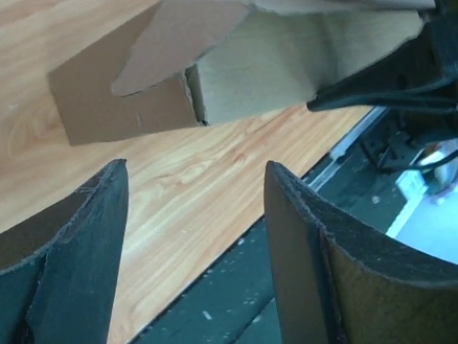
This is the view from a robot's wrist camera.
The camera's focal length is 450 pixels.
Input: Along the approach axis only, how far from the fingertips to the cardboard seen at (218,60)?
Output: approximately 0.071 m
Input: Find the left/right offset of the cardboard relative to the tips of the gripper.
Output: right by 0.010 m
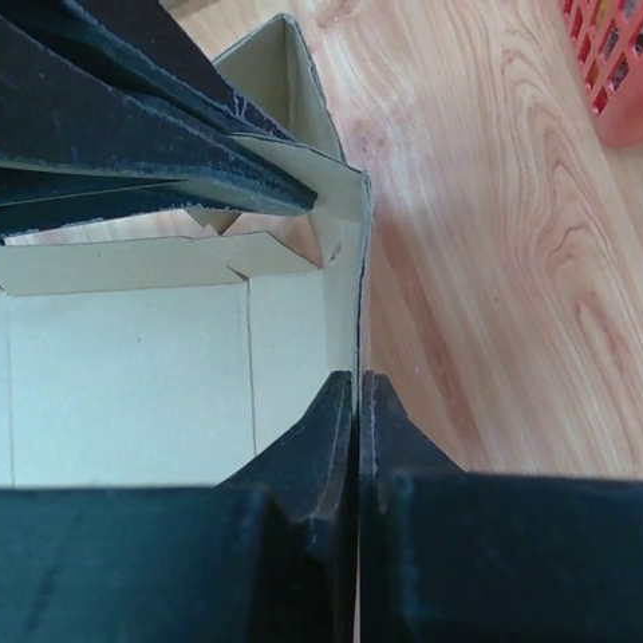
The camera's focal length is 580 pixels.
Input: Along the approach axis only, how far from the fingertips to the cardboard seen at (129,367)?
Output: approximately 0.135 m
Input: Find the left/right offset of the cardboard relative to the tips of the gripper.
Output: left by 0.143 m
